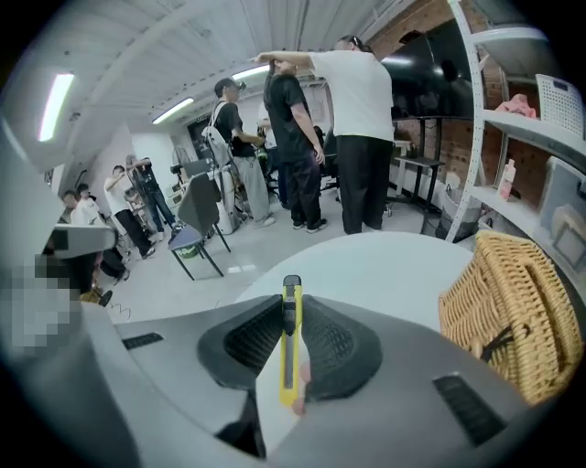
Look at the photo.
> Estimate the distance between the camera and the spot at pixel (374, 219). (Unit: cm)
116.8cm.
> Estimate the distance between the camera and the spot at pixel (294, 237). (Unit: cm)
142.5cm.
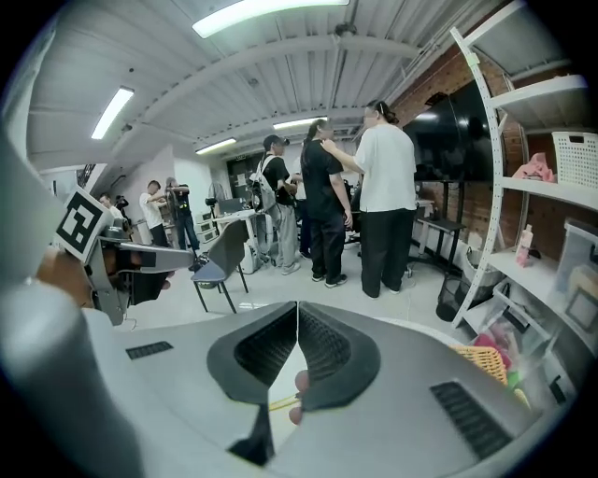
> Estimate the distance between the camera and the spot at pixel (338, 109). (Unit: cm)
257.8cm.
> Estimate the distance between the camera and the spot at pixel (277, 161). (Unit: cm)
130.5cm.
